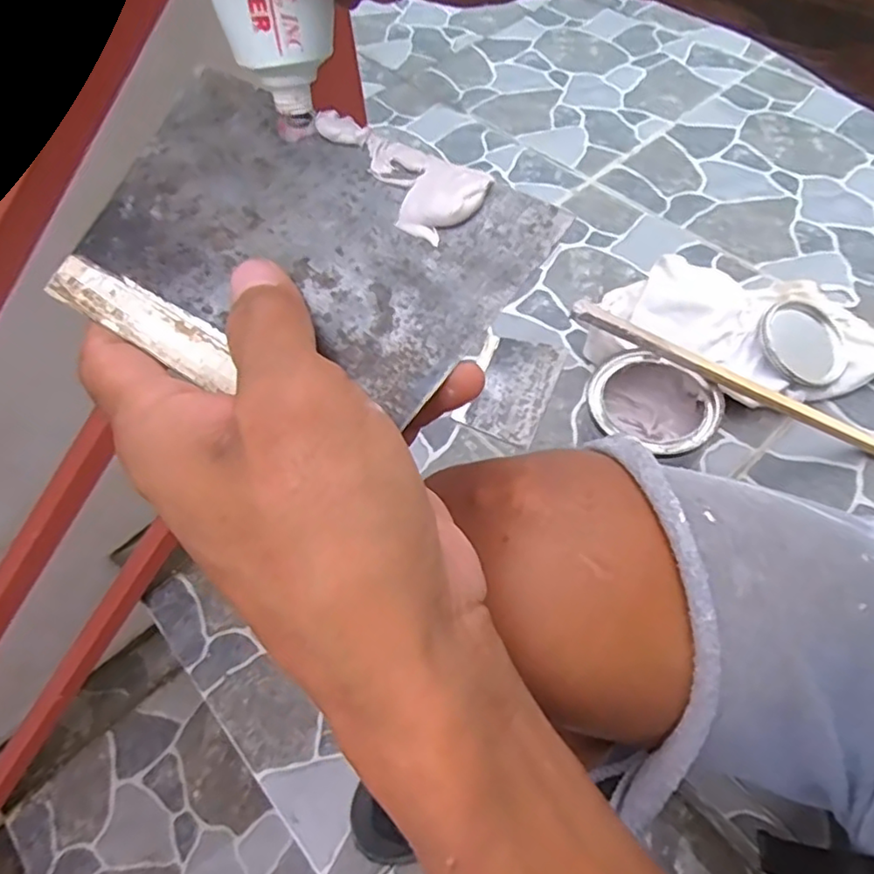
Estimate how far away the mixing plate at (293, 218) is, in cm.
18.2
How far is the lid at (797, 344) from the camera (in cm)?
62.2
